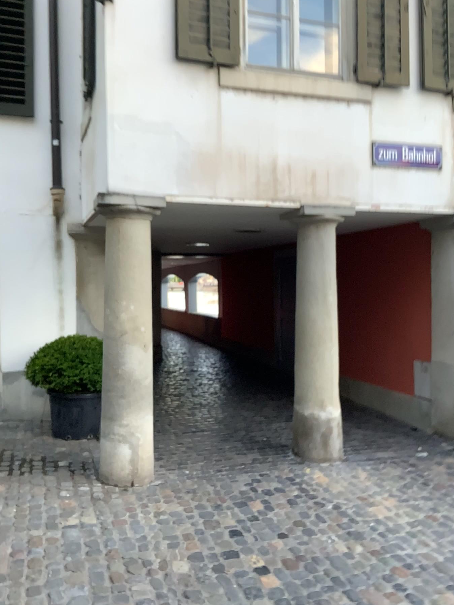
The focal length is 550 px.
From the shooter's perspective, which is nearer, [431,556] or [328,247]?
[431,556]

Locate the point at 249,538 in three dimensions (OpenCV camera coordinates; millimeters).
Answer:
(135, 1415, 3286)

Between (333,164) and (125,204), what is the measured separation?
72.9 inches

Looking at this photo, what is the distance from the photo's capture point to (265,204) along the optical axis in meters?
4.54

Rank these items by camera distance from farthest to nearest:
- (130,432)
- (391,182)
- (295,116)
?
(391,182)
(295,116)
(130,432)

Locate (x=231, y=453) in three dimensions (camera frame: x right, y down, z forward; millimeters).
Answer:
(43, 1317, 4793)

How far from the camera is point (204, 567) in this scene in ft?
9.76

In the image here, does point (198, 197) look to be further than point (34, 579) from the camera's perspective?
Yes

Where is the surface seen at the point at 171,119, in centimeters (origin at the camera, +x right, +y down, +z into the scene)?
(-44, -143, 423)

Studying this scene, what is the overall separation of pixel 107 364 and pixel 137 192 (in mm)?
1332

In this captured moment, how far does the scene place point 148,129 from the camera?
4169 millimetres

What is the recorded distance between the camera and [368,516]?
3.58 meters

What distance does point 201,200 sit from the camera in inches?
169

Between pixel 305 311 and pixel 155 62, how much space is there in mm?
2349

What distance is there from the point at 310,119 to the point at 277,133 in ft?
1.14

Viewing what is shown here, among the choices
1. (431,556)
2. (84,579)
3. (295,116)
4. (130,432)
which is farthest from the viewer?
(295,116)

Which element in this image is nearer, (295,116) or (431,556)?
(431,556)

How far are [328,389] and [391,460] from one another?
0.80 m

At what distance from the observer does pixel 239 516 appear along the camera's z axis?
359cm

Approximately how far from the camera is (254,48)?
455cm

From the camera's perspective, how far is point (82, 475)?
425cm

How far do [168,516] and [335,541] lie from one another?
108cm

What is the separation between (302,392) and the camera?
477cm
